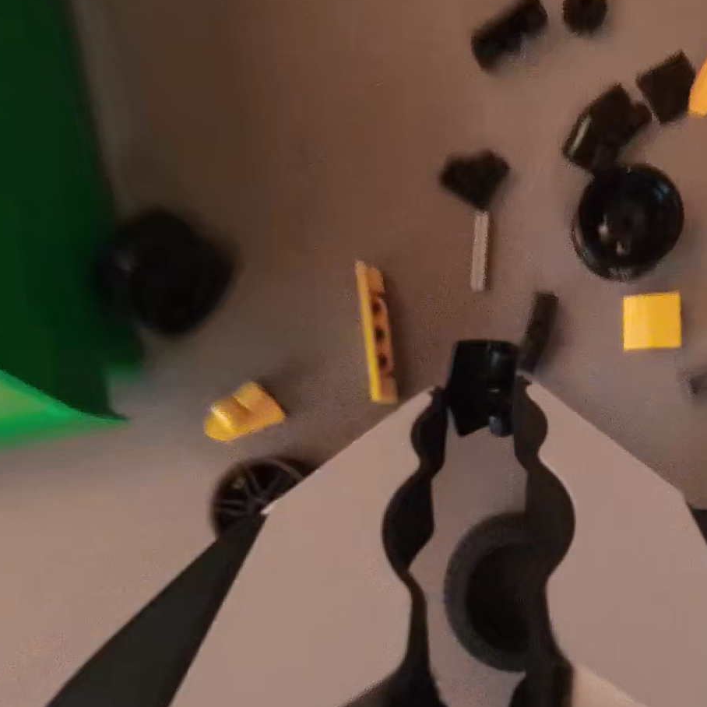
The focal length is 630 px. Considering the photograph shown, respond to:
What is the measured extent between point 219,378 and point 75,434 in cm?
4.7

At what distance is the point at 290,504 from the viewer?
98 millimetres

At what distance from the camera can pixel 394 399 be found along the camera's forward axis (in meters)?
0.193

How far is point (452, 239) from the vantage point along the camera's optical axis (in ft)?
0.661

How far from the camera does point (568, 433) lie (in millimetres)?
107

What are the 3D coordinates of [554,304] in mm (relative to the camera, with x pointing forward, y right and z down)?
(185, 62, -14)

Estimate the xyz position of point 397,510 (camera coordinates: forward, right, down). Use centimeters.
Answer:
(9.4, 0.7, 2.4)

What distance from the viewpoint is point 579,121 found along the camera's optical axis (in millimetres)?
193

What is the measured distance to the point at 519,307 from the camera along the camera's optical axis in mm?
194

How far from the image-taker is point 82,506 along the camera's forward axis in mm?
212

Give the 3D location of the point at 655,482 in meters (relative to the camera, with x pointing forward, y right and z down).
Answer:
(0.091, 0.049, 0.020)

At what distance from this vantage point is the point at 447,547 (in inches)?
7.33

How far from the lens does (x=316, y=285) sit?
0.208m
